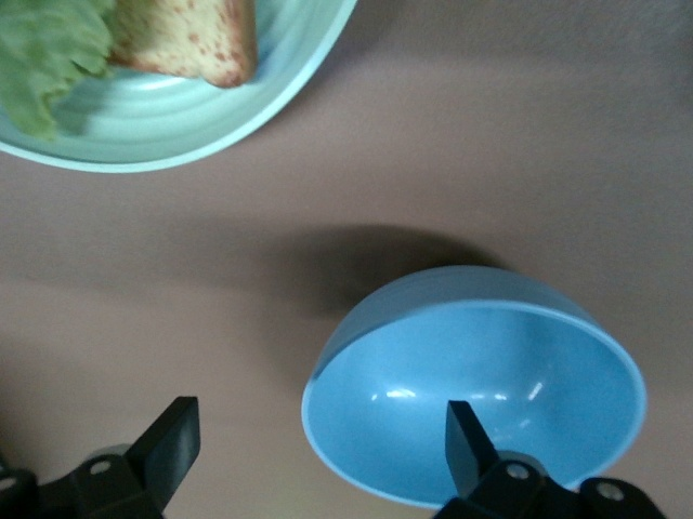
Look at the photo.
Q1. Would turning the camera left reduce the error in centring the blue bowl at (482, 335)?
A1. no

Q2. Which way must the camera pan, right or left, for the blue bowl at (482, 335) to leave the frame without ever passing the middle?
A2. left

